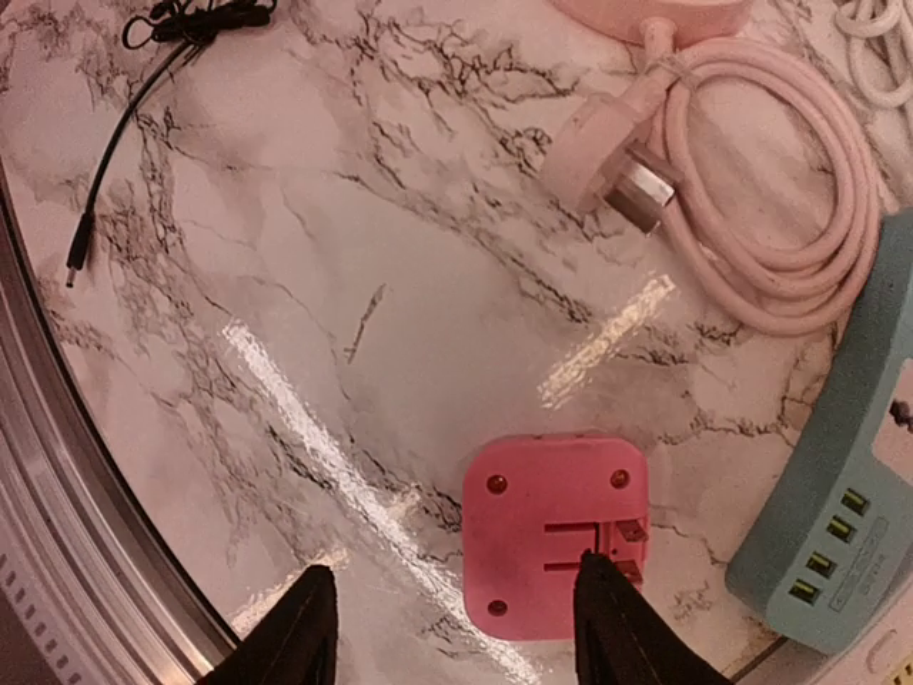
To have a horizontal scan of the image reach the square pink plug at (551, 534) only after the teal strip at (843, 471), should it begin at the left or right edge?
=> right
Sideways bump of the teal strip at (843, 471) with the gripper: leading edge is left or right, camera view?
=> right
If the gripper must move toward the round plug at (608, 157), should it shift left or right in the camera image?
=> right
Which of the square pink plug at (551, 534) or the round plug at (608, 157) survives longer if the picture is cropped downward from its top?
=> the square pink plug
